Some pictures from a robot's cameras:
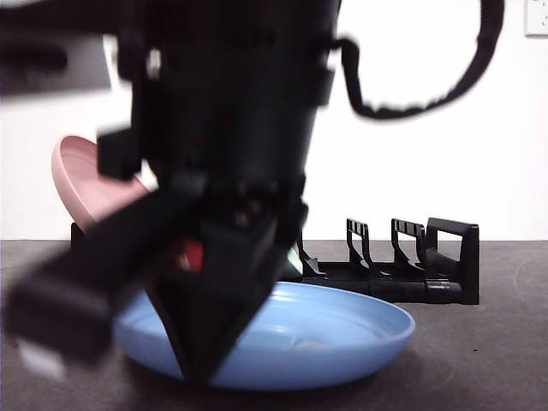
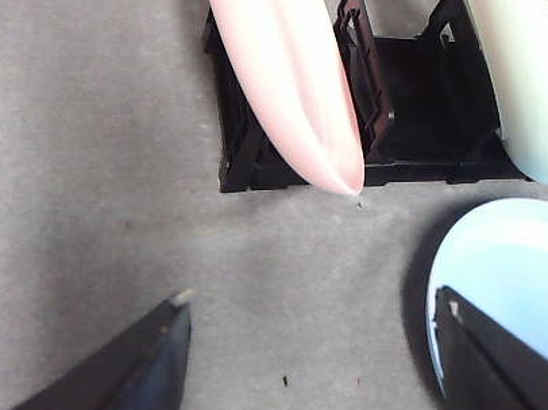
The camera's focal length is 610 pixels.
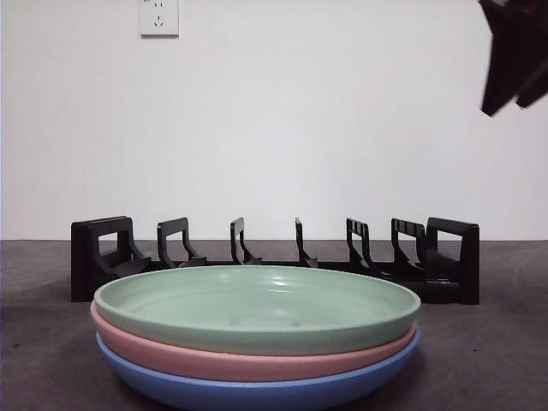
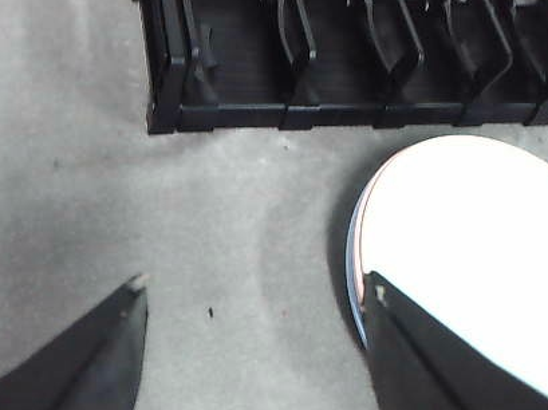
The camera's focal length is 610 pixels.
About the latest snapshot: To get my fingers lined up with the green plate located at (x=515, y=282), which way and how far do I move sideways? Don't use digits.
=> seventeen centimetres to the right
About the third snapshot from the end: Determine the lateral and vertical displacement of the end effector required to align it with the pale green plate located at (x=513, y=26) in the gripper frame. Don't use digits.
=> ten centimetres to the right; three centimetres up
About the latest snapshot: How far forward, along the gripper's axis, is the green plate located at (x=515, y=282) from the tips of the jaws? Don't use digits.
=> twenty-four centimetres
